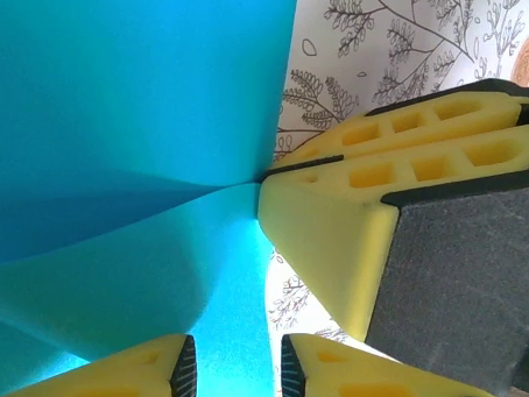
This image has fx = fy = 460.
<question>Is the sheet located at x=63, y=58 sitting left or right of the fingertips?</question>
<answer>left</answer>
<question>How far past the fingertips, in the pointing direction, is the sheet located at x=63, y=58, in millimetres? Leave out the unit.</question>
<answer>7</answer>
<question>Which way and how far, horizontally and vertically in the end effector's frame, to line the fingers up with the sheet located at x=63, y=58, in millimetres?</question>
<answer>left 29, then up 58</answer>
